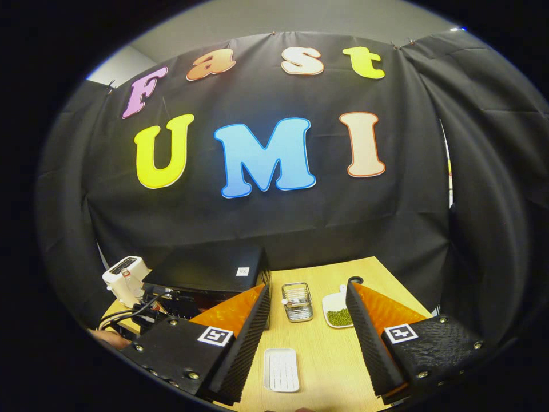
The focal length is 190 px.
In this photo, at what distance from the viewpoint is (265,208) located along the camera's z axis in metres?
0.63

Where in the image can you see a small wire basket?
[297,301]

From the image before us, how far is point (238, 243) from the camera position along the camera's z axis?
2.166 feet

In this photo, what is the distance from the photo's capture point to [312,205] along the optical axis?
62.3 centimetres

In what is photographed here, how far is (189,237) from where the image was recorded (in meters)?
0.66

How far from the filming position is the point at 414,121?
0.51m

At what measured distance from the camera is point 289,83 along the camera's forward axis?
0.55 m

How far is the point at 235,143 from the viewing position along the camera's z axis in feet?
1.95

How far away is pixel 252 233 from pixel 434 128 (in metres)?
0.90

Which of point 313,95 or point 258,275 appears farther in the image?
point 313,95

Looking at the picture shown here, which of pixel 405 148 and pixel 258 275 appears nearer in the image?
pixel 258 275

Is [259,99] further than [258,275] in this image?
Yes

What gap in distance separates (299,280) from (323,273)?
9.3 centimetres

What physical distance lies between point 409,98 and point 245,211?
0.87m

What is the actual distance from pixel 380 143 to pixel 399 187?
8.28 inches

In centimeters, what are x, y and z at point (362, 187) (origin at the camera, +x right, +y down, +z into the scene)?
(31.2, -7.8, 59.9)

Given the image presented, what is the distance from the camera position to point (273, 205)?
0.63 meters

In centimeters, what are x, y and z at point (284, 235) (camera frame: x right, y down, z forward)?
(3.5, 11.9, 64.7)
